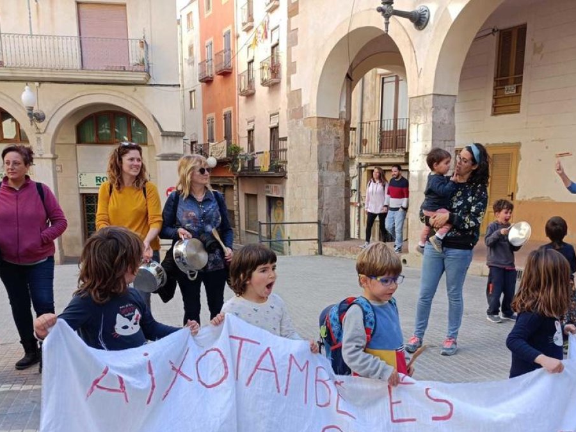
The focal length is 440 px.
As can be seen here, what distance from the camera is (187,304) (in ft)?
12.0

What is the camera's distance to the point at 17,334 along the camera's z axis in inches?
190

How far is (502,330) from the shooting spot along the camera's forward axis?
467 centimetres

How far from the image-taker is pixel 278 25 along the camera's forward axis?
20.2 m

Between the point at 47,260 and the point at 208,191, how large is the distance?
1.43 m

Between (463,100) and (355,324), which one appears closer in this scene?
(355,324)

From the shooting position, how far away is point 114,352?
7.46ft

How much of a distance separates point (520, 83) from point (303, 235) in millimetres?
6676

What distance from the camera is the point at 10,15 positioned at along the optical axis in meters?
14.9

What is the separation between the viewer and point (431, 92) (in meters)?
8.25

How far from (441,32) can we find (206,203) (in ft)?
21.2

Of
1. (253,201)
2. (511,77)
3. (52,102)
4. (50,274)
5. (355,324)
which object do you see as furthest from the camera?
(253,201)

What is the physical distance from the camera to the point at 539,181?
1012cm

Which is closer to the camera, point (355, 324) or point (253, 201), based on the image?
point (355, 324)

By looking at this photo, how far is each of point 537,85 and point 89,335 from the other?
11.1 m

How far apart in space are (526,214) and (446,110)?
3919 millimetres

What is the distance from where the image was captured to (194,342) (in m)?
2.49

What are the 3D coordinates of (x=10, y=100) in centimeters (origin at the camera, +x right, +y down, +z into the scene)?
(-894, -375, 1468)

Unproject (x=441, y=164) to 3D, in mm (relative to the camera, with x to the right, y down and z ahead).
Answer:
(1390, -468, 3886)

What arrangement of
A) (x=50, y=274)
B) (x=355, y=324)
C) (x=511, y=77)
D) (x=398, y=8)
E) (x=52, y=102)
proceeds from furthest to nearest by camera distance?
(x=52, y=102) > (x=511, y=77) > (x=398, y=8) > (x=50, y=274) > (x=355, y=324)

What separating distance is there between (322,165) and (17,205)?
8.33 meters

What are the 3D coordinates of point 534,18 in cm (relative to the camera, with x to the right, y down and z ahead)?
(581, -466, 1005)

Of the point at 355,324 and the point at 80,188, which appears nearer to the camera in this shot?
the point at 355,324
